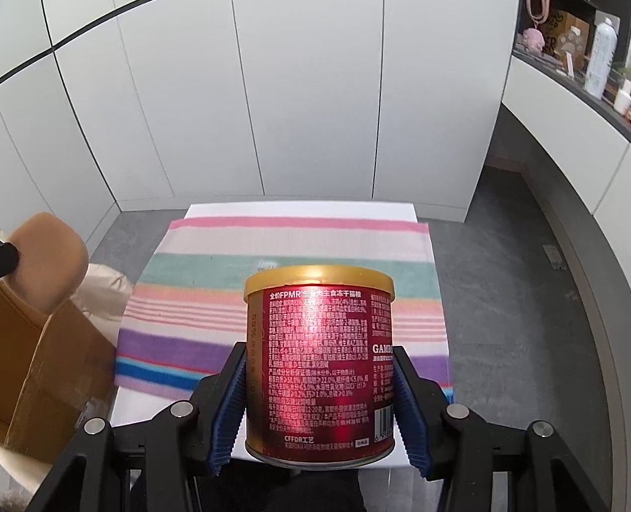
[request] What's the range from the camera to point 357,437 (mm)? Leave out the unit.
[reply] 79
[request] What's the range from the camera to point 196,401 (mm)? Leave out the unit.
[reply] 77
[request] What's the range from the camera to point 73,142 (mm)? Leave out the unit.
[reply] 1047
